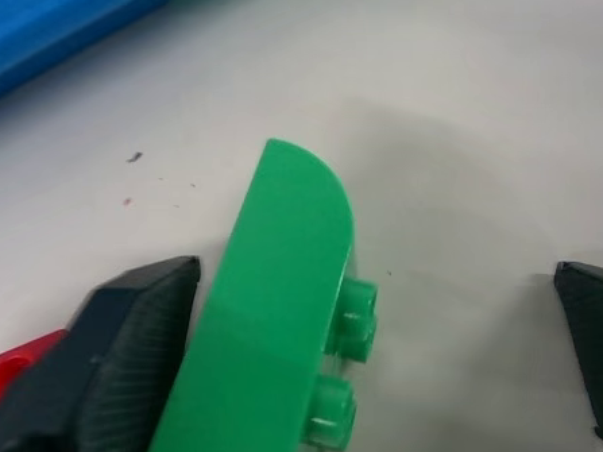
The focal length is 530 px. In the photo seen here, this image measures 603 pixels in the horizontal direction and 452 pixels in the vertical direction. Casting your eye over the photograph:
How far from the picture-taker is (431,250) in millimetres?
107

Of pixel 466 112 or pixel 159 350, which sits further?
pixel 466 112

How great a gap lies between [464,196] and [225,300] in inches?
2.29

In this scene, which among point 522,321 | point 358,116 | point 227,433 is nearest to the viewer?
point 227,433

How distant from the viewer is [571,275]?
0.09 m

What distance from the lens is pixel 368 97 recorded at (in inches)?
5.14

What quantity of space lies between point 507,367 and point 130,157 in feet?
0.34

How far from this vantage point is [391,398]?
9.5 cm

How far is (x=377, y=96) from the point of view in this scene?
130mm

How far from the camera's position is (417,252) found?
108 mm

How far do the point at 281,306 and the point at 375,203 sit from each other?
45mm

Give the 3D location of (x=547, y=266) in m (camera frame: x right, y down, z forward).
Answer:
(0.048, 0.008, 0.101)

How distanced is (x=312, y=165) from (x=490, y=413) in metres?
0.05

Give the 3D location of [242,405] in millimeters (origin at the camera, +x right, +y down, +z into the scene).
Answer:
(-8, 24, 72)

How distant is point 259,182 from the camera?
0.299 feet

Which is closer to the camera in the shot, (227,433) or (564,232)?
(227,433)

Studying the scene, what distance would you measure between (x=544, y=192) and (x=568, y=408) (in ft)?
0.14

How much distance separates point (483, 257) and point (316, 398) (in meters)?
0.05

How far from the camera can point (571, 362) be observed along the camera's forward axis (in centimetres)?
9.1

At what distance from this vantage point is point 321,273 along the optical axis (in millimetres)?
80

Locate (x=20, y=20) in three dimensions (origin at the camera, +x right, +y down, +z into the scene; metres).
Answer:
(-0.058, -0.042, 0.114)

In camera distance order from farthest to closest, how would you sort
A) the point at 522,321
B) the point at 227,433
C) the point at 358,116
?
the point at 358,116 > the point at 522,321 > the point at 227,433

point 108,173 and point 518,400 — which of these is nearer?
point 518,400
